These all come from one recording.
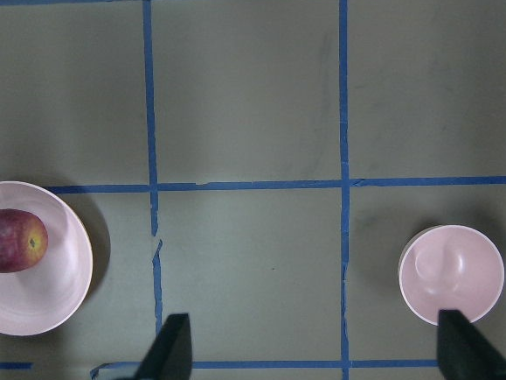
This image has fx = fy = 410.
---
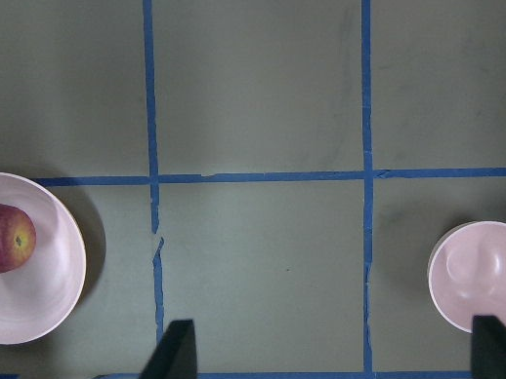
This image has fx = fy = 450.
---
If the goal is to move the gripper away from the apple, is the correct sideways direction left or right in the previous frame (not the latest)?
right
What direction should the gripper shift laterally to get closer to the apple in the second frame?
left
